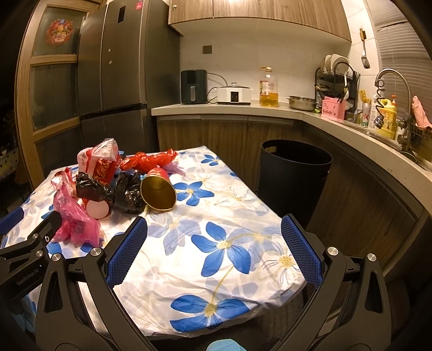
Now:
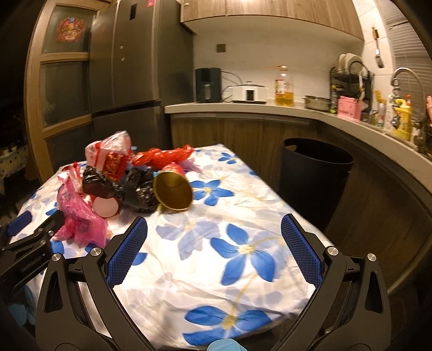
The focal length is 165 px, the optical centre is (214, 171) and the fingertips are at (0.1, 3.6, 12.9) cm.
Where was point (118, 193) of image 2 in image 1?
[109, 196]
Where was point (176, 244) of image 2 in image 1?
[162, 241]
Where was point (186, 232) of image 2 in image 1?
[170, 230]
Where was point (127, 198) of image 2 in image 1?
[116, 201]
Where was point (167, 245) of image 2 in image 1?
[154, 242]
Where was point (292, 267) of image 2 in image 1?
[268, 261]
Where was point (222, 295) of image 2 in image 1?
[202, 285]
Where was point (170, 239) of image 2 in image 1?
[156, 236]
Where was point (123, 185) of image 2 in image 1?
[113, 188]
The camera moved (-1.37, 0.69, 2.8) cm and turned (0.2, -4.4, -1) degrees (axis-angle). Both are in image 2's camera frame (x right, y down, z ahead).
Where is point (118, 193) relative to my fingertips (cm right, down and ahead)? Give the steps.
In image 1: (109, 196)
Lens distortion: too large to triangulate
Depth ≈ 22.5 cm
Right of the camera ≈ -14.9 cm
Down from the camera ≈ 3.4 cm
Offset = (right, down, depth) − fingertips = (-14.9, 3.4, 22.5) − (0.1, 3.6, 12.9) = (-15.0, -0.2, 9.6) cm
Between the fingers? no
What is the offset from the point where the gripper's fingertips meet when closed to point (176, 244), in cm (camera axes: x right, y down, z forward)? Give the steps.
In image 1: (162, 241)
Lens distortion: too large to triangulate
Depth ≈ 22.2 cm
Right of the camera ≈ -5.5 cm
Down from the camera ≈ 10.9 cm
Offset = (right, down, depth) − fingertips = (-5.5, 10.9, 22.2) − (0.1, 3.6, 12.9) = (-5.6, 7.3, 9.3) cm
Between the fingers? no
